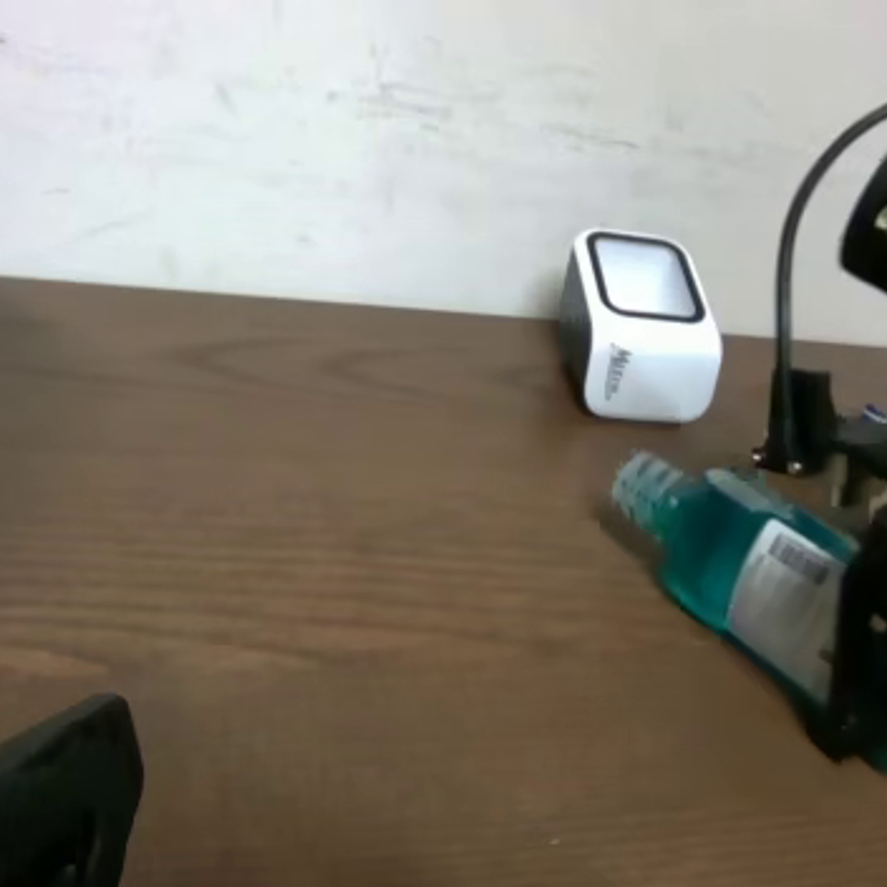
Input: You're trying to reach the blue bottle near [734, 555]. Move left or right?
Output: right
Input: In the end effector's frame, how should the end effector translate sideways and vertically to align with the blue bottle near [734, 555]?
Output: 9.1 cm right, 12.3 cm down
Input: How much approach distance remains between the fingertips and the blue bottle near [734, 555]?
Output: approximately 23.0 cm
